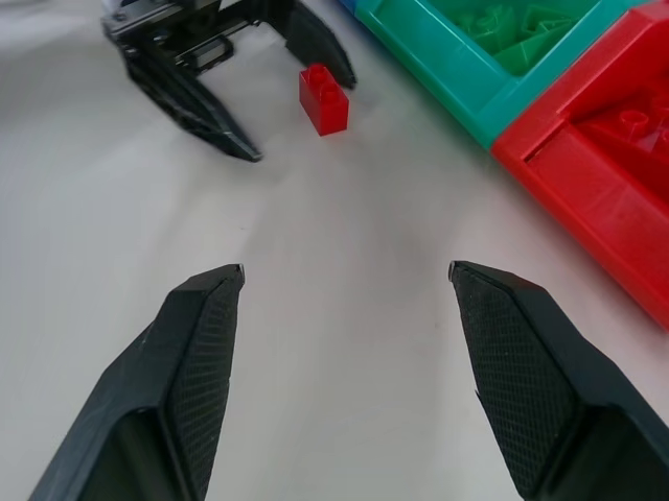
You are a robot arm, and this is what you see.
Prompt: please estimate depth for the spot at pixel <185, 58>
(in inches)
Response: Roughly 8.4 inches from the viewpoint.

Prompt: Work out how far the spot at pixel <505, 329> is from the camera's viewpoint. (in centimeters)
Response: Roughly 7.5 centimeters.

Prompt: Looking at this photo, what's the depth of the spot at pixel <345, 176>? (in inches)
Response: That's 8.1 inches.

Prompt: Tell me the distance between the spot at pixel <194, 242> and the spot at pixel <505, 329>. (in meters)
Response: Roughly 0.142 meters in a straight line.

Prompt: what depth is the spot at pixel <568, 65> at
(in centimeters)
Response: Estimated at 16.4 centimeters.

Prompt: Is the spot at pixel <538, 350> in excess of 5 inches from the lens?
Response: No.

